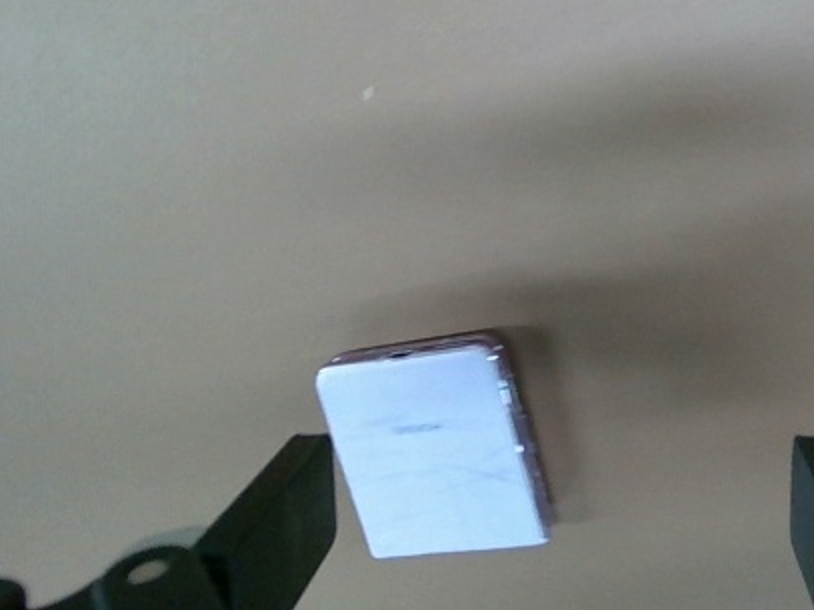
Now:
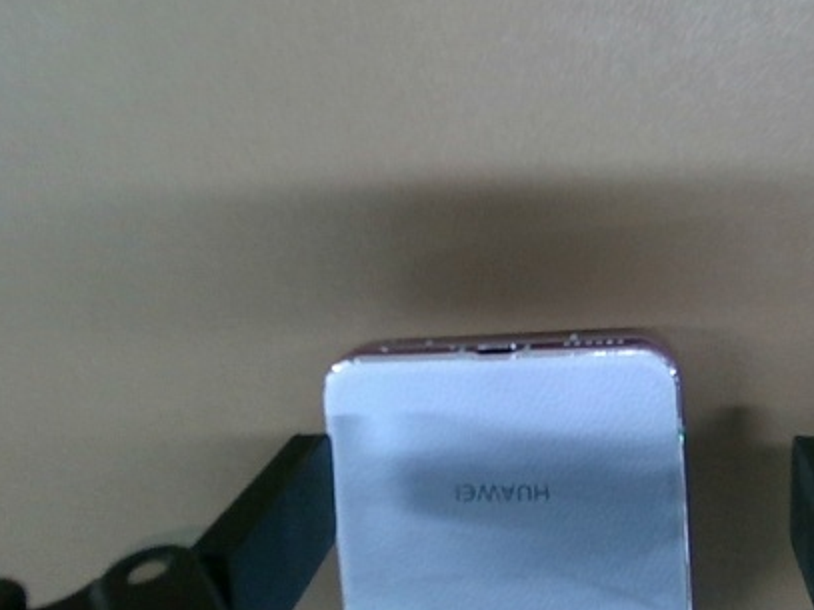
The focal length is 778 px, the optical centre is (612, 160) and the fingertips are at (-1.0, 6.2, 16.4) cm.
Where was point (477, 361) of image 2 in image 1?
[392, 361]
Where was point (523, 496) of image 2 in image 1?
[428, 429]
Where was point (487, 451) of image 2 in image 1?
[405, 407]
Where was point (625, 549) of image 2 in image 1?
[486, 451]
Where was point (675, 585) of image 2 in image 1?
[516, 468]
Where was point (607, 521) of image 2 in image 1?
[473, 438]
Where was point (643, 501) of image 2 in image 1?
[490, 426]
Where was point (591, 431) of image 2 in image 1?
[456, 393]
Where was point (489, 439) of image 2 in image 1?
[405, 401]
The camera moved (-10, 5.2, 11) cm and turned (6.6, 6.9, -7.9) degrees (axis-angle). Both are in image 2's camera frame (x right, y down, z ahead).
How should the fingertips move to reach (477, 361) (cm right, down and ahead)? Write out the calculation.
In image 1: (392, 361)
Lens distortion: small
Without the rotation = (392, 361) rotated by (-6.6, -6.9, 7.9) degrees = (242, 429)
Parallax in x = 242 - 477 = -235 px
Pixels from centre = 242 - 612 = -370 px
Depth = (focal length * move right - pixels from centre * move ahead) / parallax = (778 * (-10) - (-370) * 11) / (-235) = (-7780 - (-4070)) / (-235) = -3710 / (-235) = 15.8 cm
Right of the camera = (x - centre x) * depth / focal length = (477 - 612) * 15.8 / 778 = -2.7 cm
Down from the camera = (y - centre y) * depth / focal length = (361 - 160) * 15.8 / 778 = 4.1 cm
From the fingertips = (right, down, depth) - fingertips = (-2.7, 4.1, 15.8) - (-1.0, 6.2, 16.4) = (-1.7, -2.1, -0.6) cm
Would the fingertips close on that exact spot? no
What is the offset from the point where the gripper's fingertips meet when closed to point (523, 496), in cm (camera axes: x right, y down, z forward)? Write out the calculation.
In image 1: (428, 429)
Lens distortion: small
Without the rotation = (428, 429) rotated by (-6.6, -6.9, 7.9) degrees = (269, 510)
Parallax in x = 269 - 523 = -254 px
Pixels from centre = 269 - 612 = -343 px
Depth = (focal length * move right - pixels from centre * move ahead) / parallax = (778 * (-10) - (-343) * 11) / (-254) = (-7780 - (-3773)) / (-254) = -4007 / (-254) = 15.8 cm
Right of the camera = (x - centre x) * depth / focal length = (523 - 612) * 15.8 / 778 = -1.8 cm
Down from the camera = (y - centre y) * depth / focal length = (496 - 160) * 15.8 / 778 = 6.8 cm
From the fingertips = (right, down, depth) - fingertips = (-1.8, 6.8, 15.8) - (-1.0, 6.2, 16.4) = (-0.8, 0.6, -0.6) cm
Would the fingertips close on that exact spot? yes
